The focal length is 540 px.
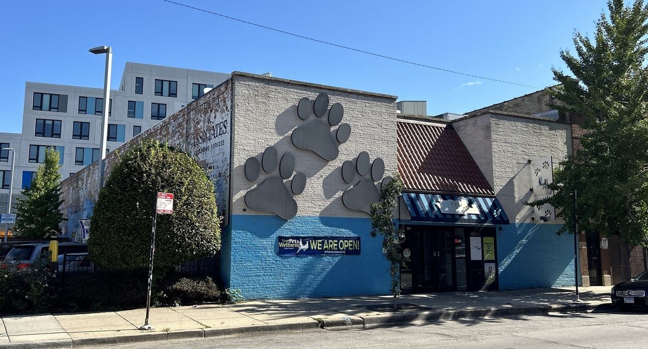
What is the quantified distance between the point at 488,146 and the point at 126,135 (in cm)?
4919

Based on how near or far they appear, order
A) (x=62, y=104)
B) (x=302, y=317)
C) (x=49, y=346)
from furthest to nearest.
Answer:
(x=62, y=104), (x=302, y=317), (x=49, y=346)

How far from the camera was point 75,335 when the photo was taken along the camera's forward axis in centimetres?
1028

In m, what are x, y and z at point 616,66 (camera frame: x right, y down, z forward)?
(10.10, -3.71, 18.53)

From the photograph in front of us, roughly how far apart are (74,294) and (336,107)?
927 cm

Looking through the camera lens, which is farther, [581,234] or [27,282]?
[581,234]

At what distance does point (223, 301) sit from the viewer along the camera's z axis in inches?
587

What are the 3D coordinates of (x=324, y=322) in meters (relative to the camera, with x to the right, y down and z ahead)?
(0.01, 3.34, 12.13)

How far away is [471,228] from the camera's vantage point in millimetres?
19391

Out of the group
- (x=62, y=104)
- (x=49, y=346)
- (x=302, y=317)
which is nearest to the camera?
(x=49, y=346)

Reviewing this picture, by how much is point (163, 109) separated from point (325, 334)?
5501cm

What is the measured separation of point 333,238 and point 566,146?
11.7m

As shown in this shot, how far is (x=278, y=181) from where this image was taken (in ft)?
52.5

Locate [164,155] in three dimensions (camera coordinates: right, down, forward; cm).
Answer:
(-425, -51, 1430)

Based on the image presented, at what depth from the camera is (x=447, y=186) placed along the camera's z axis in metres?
19.1

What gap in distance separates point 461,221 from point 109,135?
50.7 meters

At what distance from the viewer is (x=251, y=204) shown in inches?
611

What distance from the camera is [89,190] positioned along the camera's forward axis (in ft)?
99.5

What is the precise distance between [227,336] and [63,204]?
32856 mm

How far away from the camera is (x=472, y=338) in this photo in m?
10.6

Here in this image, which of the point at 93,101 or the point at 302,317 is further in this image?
the point at 93,101

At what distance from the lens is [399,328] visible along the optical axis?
12125 mm

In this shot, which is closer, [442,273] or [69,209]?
[442,273]
